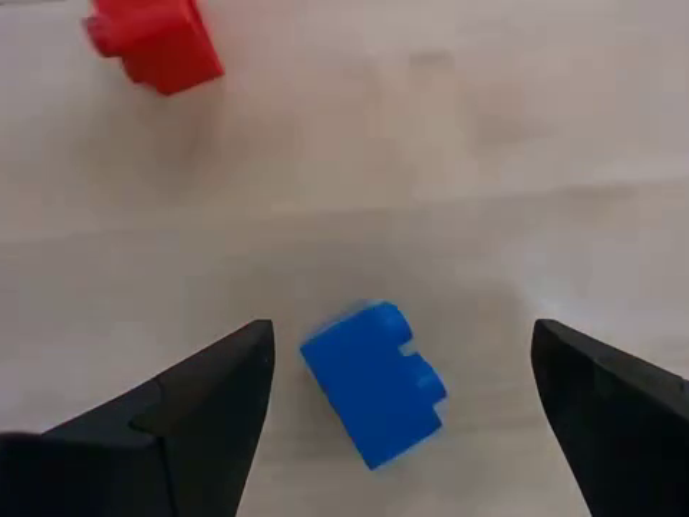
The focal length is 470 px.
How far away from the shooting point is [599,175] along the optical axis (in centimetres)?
13.6

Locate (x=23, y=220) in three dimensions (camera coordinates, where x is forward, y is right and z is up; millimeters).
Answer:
(137, -92, 11)

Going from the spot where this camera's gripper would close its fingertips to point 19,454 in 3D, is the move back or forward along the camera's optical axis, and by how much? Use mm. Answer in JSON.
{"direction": "back", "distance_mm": 71}

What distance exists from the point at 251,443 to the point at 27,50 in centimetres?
13.0

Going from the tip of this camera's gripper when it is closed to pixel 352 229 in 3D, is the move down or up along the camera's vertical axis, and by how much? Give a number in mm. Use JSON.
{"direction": "up", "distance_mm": 29}

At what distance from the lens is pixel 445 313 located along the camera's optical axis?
5.31 inches

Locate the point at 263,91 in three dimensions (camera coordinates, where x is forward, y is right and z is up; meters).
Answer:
(0.137, -0.024, 0.049)

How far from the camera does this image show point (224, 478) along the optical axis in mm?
78

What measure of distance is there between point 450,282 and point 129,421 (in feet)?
0.313

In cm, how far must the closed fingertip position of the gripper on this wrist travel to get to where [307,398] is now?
4.2

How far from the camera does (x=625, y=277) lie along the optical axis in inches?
5.32

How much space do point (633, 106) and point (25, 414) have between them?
0.656ft

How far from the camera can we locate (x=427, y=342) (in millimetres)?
135

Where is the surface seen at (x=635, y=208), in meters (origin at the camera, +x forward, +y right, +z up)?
(0.136, 0.088, 0.015)

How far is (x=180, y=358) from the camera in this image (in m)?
0.135

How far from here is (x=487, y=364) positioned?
134 millimetres

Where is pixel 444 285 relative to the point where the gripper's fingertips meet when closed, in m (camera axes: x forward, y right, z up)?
(0.027, 0.014, 0.012)

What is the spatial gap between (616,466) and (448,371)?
62 millimetres

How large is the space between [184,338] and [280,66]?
8.4 centimetres

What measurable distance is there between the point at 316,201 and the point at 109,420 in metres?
0.086

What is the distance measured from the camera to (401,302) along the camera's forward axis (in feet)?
0.444

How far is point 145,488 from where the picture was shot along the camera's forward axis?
55mm
